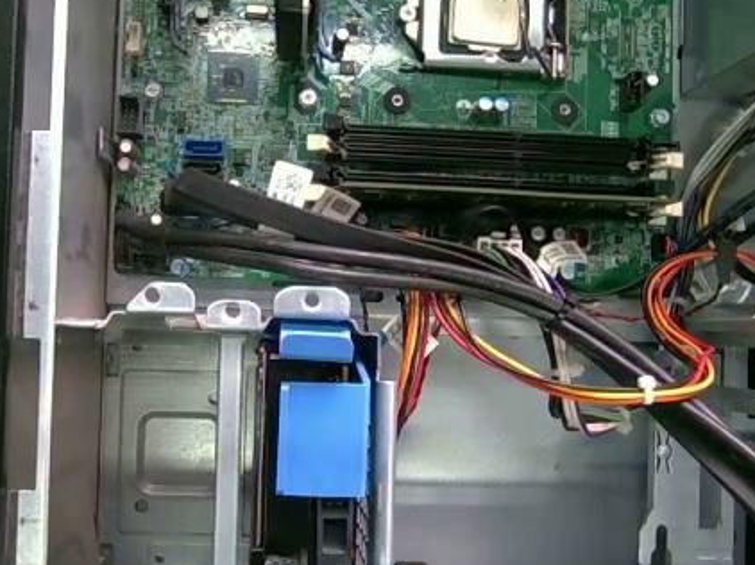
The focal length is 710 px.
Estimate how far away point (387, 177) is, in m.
0.293
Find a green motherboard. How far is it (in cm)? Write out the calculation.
Pixel: (203, 70)
Edge pixels: (118, 42), (675, 42)
Apparent span = 675 − 118 = 557 px
Physical span ≈ 24.8 cm
Distance from the camera = focal length × physical span ÷ apparent span = 710 × 24.8 ÷ 557 = 31.6 cm
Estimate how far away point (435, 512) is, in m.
0.321
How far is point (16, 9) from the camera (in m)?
0.146
